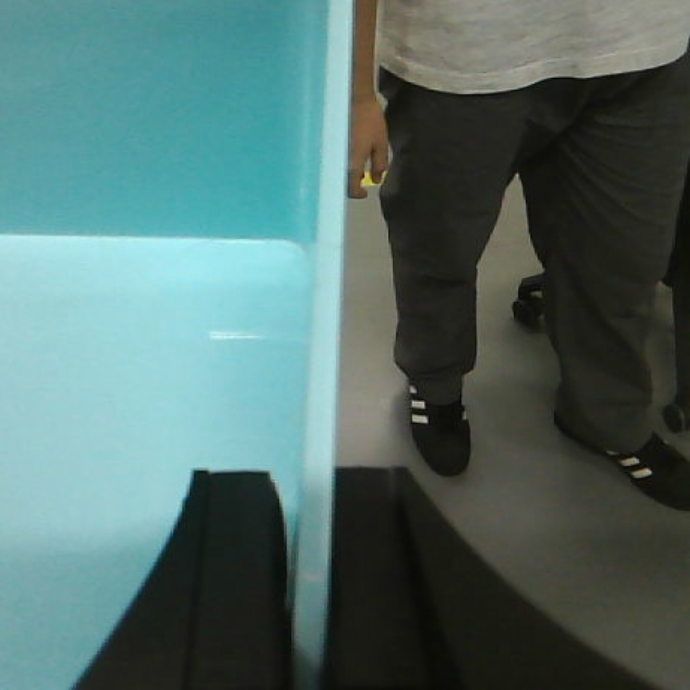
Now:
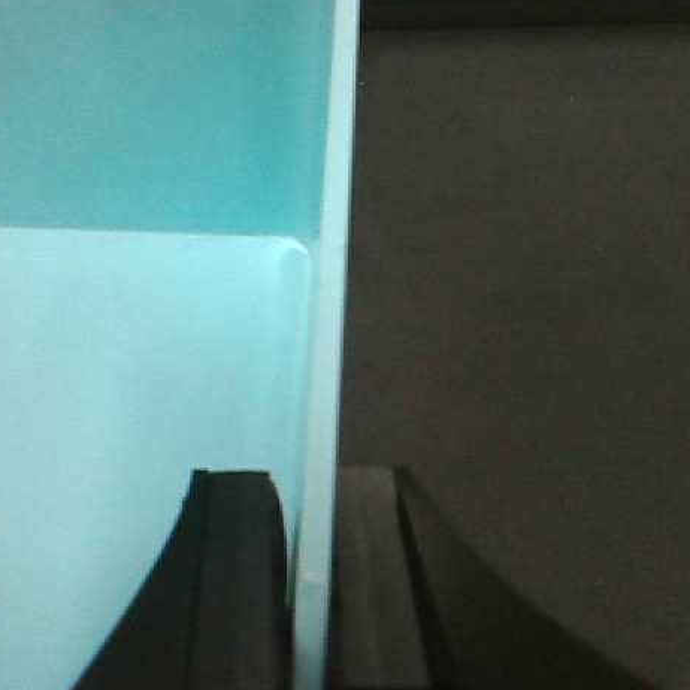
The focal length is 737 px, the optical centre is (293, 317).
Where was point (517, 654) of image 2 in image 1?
on the gripper
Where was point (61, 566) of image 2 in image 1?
[49, 504]
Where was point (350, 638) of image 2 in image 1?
on the gripper
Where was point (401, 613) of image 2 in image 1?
on the gripper
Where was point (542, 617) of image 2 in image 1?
on the gripper
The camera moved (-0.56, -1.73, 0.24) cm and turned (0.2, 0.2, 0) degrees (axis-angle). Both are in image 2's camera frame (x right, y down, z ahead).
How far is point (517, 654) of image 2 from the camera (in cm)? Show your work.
In image 1: it moves with the camera, so can't triangulate
Depth by eye ≈ 7.2 cm
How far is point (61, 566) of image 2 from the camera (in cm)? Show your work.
In image 1: (49, 504)
Lens distortion: small
Without the rotation = (49, 504) rotated by (-0.2, -0.2, 0) degrees = (46, 507)
Shift in y = 507 − 566 = -59 px
Pixels from centre = 507 − 317 = 190 px
Depth = (focal length × move down − pixels from centre × move ahead) ÷ shift = (737 × (-1.73) − 190 × 0.24) ÷ (-59) = (-1275.01 − 45.6) ÷ (-59) = -1320.61 ÷ (-59) = 22.4 cm
